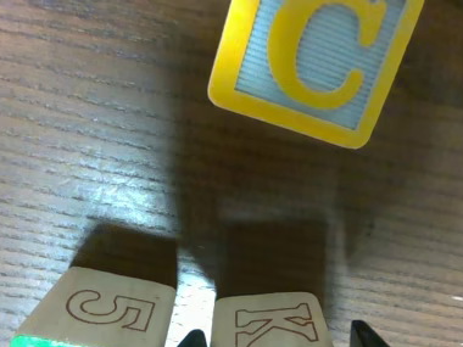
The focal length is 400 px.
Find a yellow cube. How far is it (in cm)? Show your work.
Pixel: (310, 55)
Edge pixels: (226, 22), (394, 77)
Apparent size = sqrt((394 - 226)^2 + (77 - 22)^2) = 177 px
True size ≈ 2.9 cm
Depth = focal length * true size / apparent size = 400 * 2.9 / 177 = 6.6 cm
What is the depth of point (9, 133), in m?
0.09
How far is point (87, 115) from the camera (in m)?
0.09
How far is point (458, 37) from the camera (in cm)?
9.4
